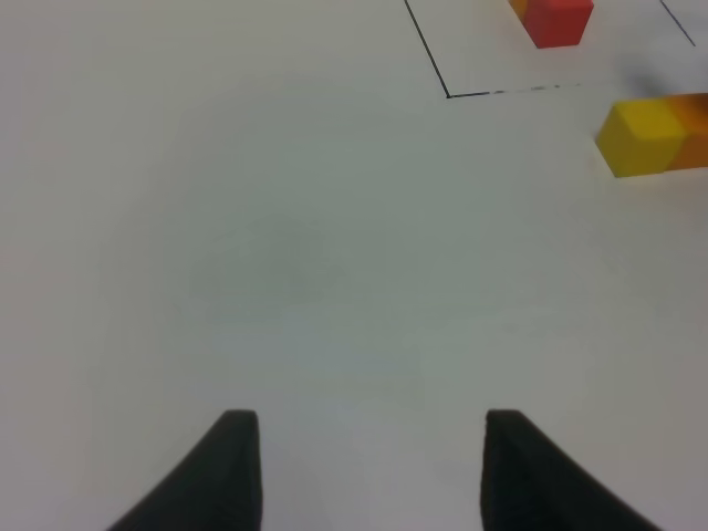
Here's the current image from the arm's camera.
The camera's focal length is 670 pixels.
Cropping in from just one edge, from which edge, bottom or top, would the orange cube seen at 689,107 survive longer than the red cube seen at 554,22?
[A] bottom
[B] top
B
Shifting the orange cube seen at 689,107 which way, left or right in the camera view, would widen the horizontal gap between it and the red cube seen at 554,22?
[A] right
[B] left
A
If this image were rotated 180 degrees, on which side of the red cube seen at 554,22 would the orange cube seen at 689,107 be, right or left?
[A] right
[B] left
B
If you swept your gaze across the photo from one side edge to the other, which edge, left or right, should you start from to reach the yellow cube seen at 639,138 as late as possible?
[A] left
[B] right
A
